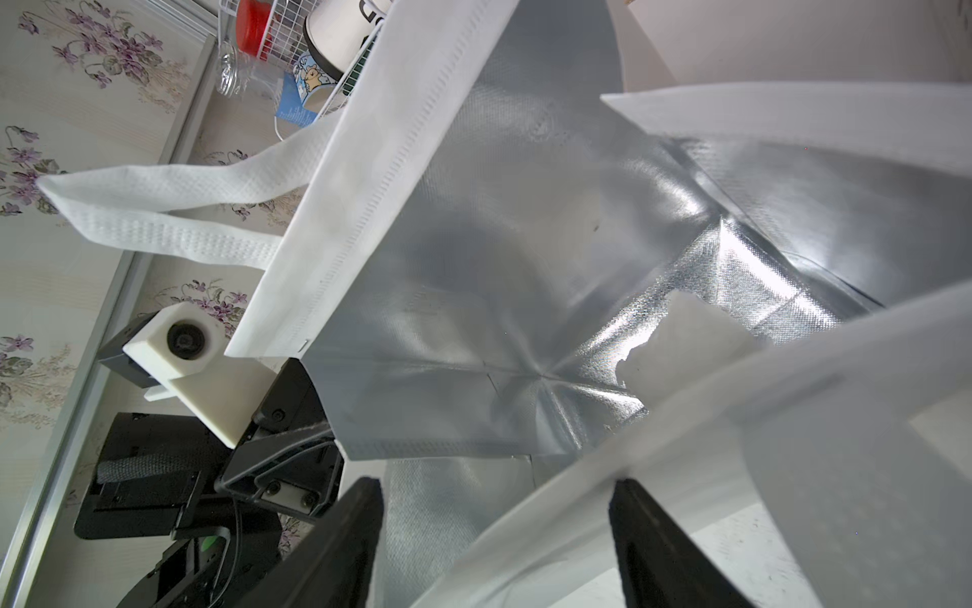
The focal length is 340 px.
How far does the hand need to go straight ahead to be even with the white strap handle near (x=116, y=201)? Roughly 0.065 m ahead of the tips.
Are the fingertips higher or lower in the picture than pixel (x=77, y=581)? The fingertips are higher in the picture.
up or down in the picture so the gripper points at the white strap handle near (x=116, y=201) Up.
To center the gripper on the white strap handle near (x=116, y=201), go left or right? Left.
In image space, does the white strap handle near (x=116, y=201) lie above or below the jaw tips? The white strap handle near (x=116, y=201) appears above the jaw tips in the shot.
